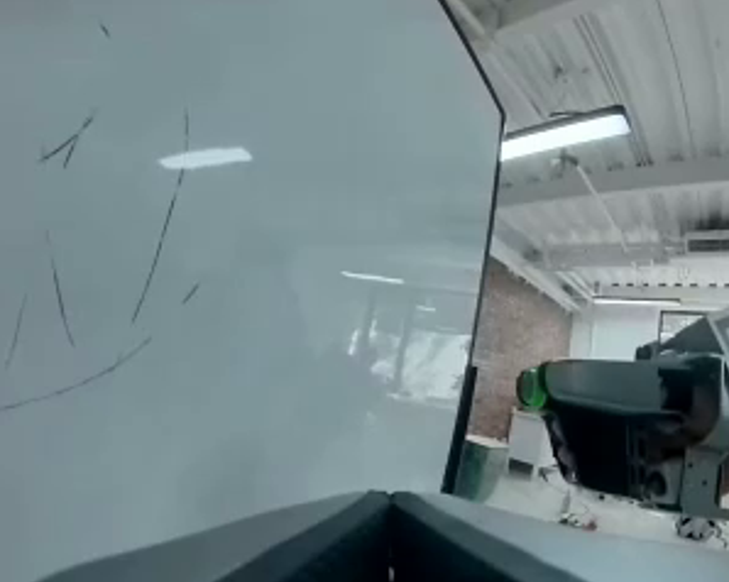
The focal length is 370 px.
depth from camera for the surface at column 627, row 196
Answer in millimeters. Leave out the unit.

2911

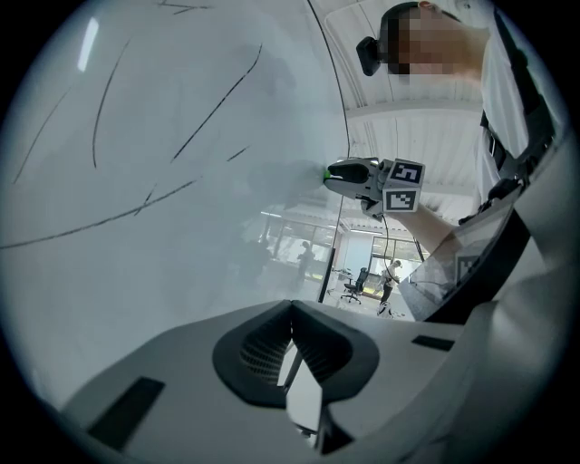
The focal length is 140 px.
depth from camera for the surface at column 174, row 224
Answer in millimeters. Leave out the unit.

68

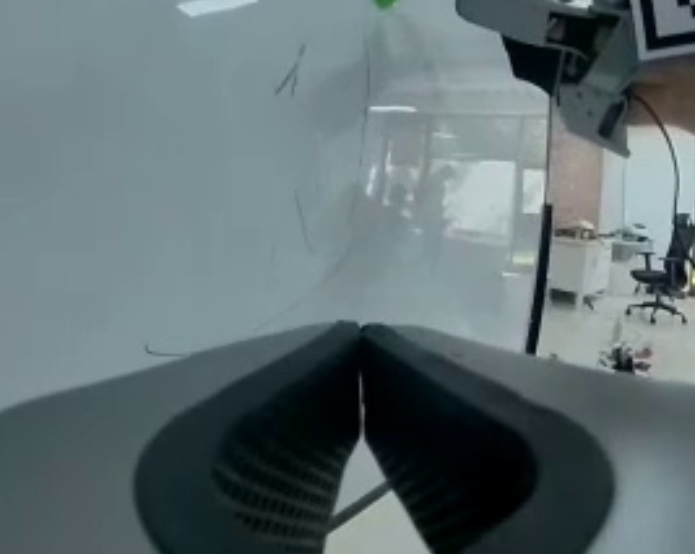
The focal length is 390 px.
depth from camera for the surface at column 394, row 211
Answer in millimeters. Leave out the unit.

350

